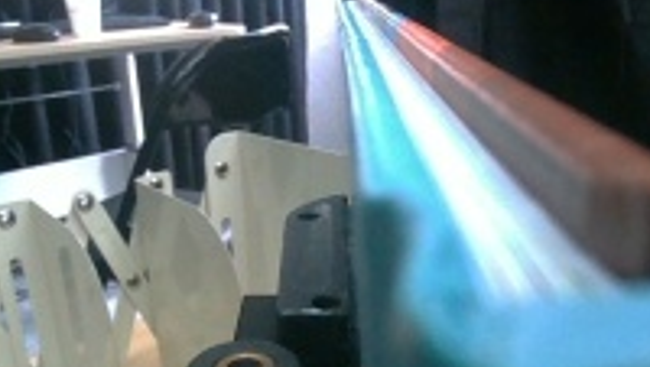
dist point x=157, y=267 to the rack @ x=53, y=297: 0.06m
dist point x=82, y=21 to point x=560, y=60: 1.03m
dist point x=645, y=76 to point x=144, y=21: 1.17m
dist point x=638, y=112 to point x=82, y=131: 1.53m
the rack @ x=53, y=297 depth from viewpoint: 0.38m
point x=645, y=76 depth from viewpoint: 1.35m
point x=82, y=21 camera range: 1.57m
